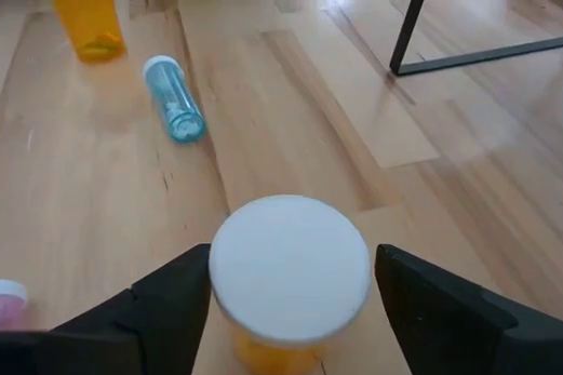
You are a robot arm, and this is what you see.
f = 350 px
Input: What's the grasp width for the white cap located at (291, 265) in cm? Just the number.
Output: 4.3
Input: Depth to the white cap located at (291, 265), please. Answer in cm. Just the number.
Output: 9.3
